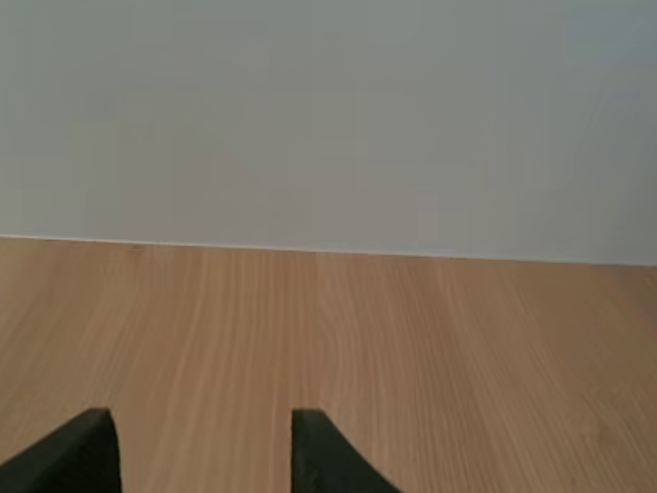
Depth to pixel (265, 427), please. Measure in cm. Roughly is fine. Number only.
29
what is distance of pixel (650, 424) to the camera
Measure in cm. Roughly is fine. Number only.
32
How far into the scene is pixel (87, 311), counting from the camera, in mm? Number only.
361
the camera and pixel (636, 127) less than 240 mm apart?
no
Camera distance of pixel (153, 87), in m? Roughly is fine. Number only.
0.37
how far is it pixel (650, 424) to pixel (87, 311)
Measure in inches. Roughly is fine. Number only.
13
